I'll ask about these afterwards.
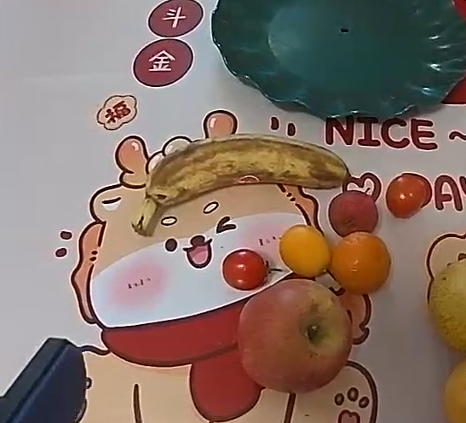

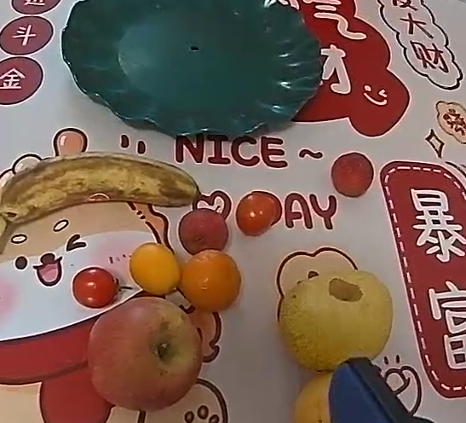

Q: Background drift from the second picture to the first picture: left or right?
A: right
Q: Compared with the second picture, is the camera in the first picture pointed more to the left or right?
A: left
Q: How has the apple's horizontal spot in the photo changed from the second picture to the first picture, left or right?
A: right
